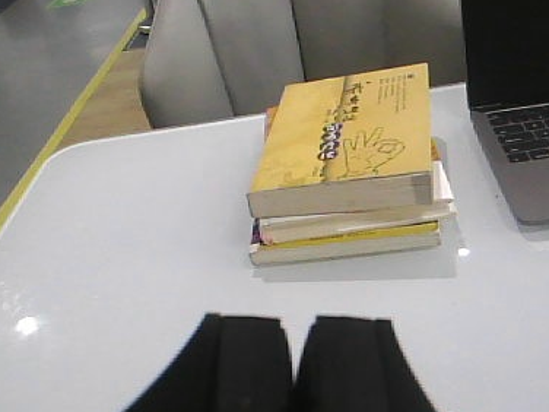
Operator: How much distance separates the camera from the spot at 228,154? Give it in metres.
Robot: 0.775m
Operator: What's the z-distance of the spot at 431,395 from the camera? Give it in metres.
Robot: 0.439m
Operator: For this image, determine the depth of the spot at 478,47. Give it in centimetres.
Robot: 70.7cm
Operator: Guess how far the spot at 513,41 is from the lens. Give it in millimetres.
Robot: 703mm
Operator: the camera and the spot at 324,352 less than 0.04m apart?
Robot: no
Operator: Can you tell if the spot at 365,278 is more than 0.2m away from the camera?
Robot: yes
